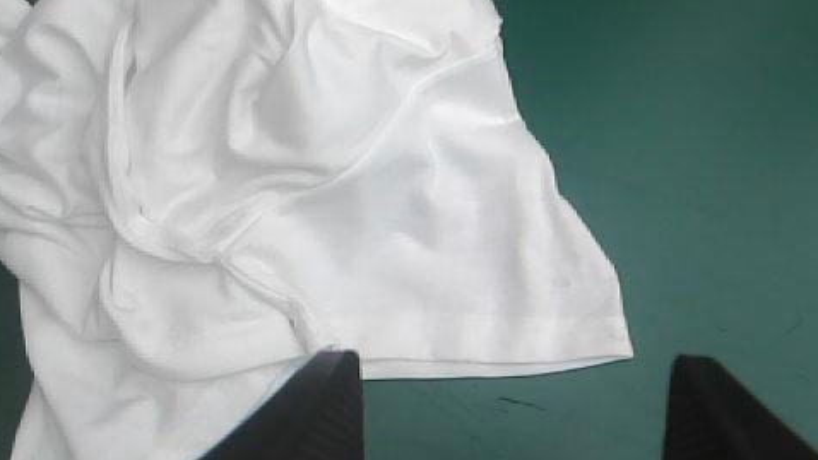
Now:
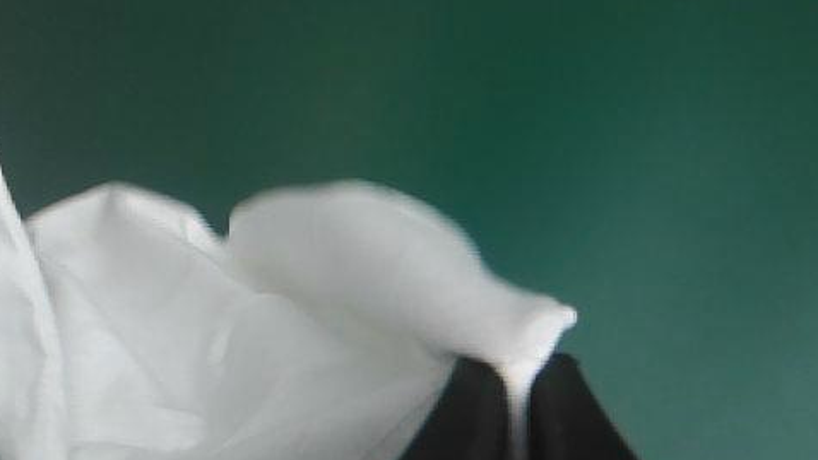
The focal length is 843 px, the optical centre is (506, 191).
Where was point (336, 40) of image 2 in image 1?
out of view
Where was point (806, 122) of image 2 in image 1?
out of view
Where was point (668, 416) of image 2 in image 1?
[768, 144]
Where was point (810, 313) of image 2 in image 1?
out of view
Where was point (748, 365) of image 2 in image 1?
out of view
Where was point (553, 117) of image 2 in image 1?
out of view
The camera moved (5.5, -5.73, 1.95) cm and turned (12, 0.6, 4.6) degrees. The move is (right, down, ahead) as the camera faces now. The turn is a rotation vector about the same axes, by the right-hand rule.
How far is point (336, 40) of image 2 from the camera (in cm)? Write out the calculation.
Match in image 1: out of view, so can't triangulate
Estimated depth ≈ 54.3 cm
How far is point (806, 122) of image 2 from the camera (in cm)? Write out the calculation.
Match in image 1: out of view, so can't triangulate
Estimated depth ≈ 53.3 cm
